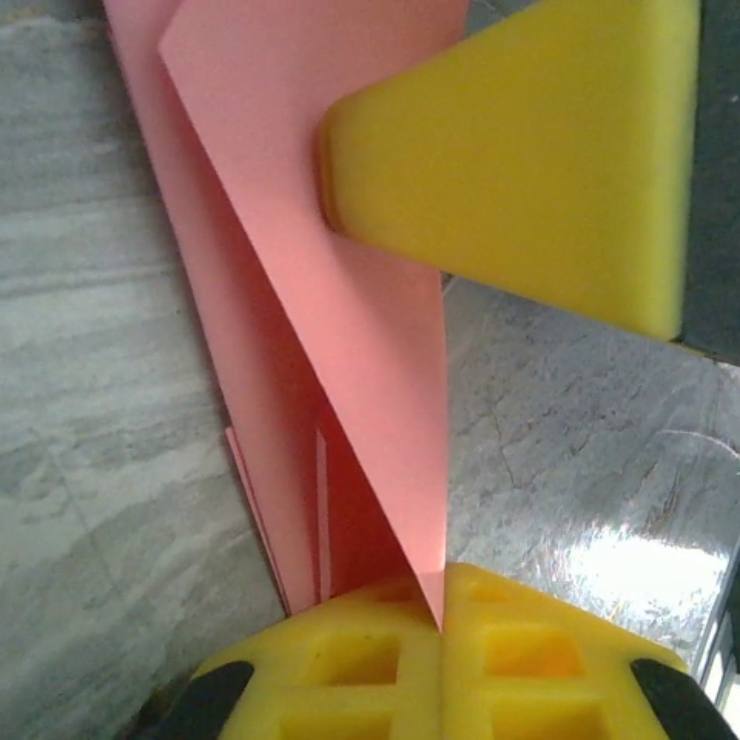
The distance from the fingertips to the paper at (x=322, y=327) is 5 cm.
